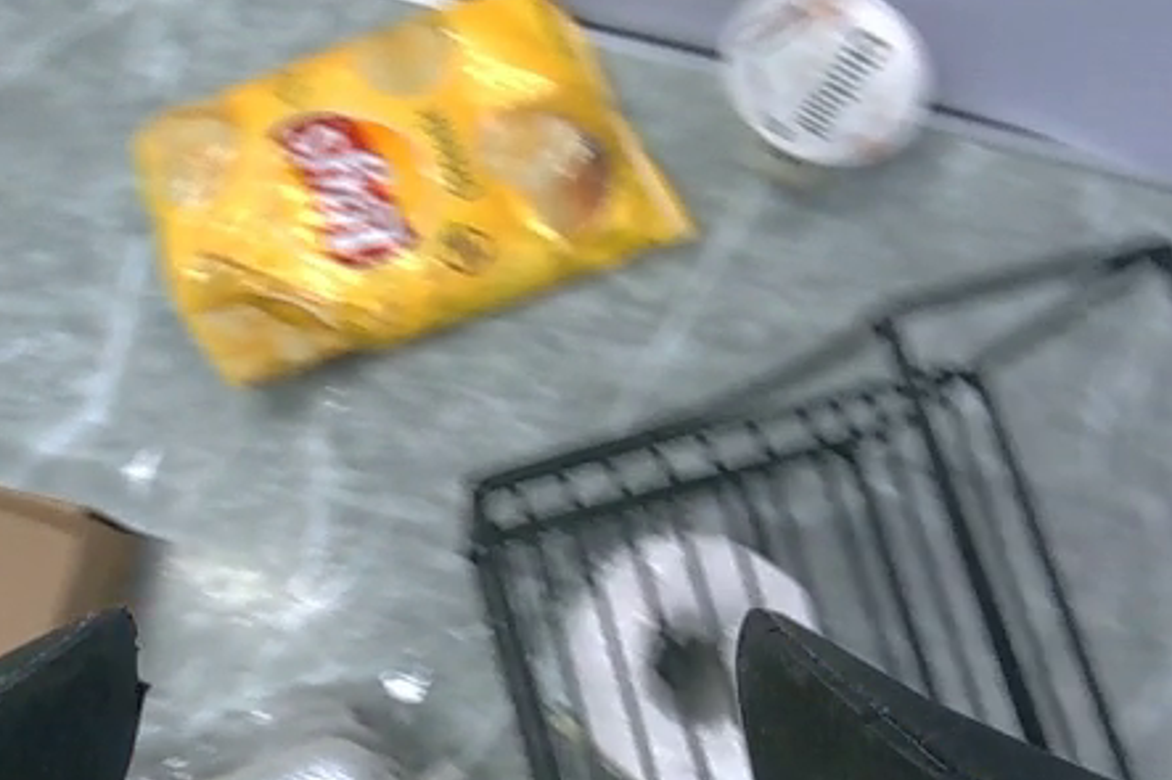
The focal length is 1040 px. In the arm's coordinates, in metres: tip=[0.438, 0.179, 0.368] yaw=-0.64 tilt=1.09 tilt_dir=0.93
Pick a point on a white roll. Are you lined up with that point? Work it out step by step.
White roll: at (673, 585)
Where the gripper would land if lowered vertically: (477, 703)
Error right in the picture ≈ 0.076 m
Error up in the picture ≈ 0.040 m
Picture right, in the arm's axes = (cos(yaw), sin(yaw)) = (cos(-0.64), sin(-0.64)) = (0.802, -0.597)
Picture up, in the arm's axes = (-sin(yaw), cos(yaw)) = (0.597, 0.802)
Move = error right * picture right + error up * picture up = 0.076 * (0.802, -0.597) + 0.040 * (0.597, 0.802) = (0.085, -0.013) m
Target = tip + move = (0.438, 0.179) + (0.085, -0.013) = (0.523, 0.166) m
Length of the move = sqrt(0.085^2 + (-0.013)^2) = 0.086 m
Lined up (within 0.02 m)? 0.086 >= 0.02, so no
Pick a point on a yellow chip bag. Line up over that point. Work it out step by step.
Yellow chip bag: at (366, 196)
Where the gripper would land if lowered vertically: (477, 703)
Error right in the picture ≈ -0.053 m
Error up in the picture ≈ 0.242 m
Picture right, in the arm's axes = (cos(yaw), sin(yaw)) = (cos(-0.64), sin(-0.64)) = (0.802, -0.597)
Picture up, in the arm's axes = (-sin(yaw), cos(yaw)) = (0.597, 0.802)
Move = error right * picture right + error up * picture up = -0.053 * (0.802, -0.597) + 0.242 * (0.597, 0.802) = (0.102, 0.226) m
Target = tip + move = (0.438, 0.179) + (0.102, 0.226) = (0.540, 0.405) m
Length of the move = sqrt(0.102^2 + 0.226^2) = 0.248 m
Already lined up (within 0.02 m)? 0.248 >= 0.02, so no
